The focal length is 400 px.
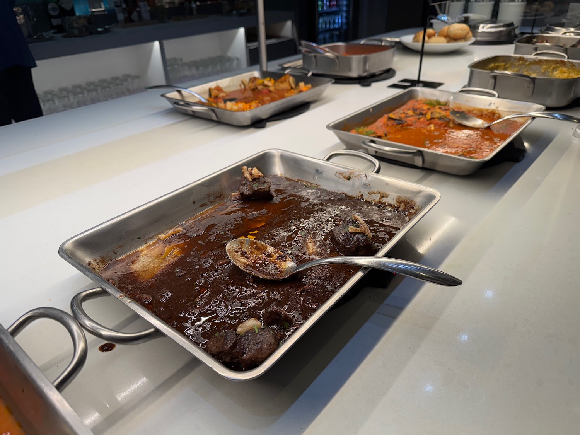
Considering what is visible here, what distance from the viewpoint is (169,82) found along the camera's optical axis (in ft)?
10.2

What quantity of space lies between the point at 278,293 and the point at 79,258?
366 millimetres

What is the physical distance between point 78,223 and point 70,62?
2.29 m

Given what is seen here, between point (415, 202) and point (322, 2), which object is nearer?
point (415, 202)

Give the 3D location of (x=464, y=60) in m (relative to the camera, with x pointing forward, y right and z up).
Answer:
(2.22, 0.98, 0.88)

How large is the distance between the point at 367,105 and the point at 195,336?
129 cm

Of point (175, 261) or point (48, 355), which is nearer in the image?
point (48, 355)

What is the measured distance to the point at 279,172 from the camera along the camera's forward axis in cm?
103

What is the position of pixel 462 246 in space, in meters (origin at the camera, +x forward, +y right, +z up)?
(0.81, 0.35, -0.06)

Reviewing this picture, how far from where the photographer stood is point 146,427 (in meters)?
0.50

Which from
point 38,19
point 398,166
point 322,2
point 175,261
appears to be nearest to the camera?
point 175,261

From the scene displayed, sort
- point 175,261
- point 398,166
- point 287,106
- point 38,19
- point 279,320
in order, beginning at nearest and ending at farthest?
point 279,320 → point 175,261 → point 398,166 → point 287,106 → point 38,19

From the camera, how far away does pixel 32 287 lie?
0.75 metres

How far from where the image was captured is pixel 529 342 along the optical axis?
1.94ft

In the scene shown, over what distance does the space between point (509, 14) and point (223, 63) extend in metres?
1.93

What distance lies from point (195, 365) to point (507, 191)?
33.4 inches

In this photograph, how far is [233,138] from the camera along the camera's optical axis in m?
1.36

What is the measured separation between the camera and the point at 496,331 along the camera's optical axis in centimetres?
61

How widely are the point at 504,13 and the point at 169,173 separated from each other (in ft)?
8.44

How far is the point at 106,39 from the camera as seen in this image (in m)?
2.56

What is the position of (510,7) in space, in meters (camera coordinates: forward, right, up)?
(2.56, 1.42, 1.35)

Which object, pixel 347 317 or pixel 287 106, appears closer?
pixel 347 317

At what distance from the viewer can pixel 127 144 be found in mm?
1362
